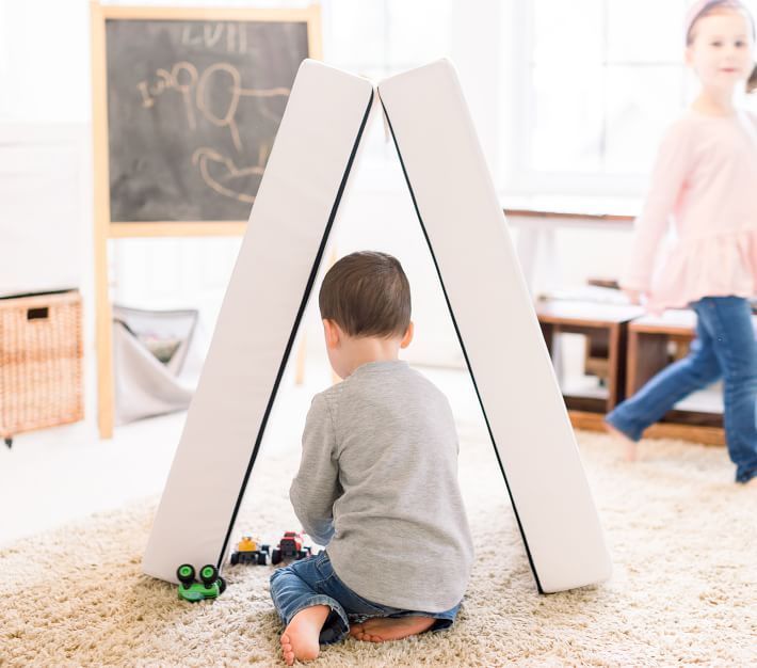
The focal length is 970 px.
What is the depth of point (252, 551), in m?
1.886
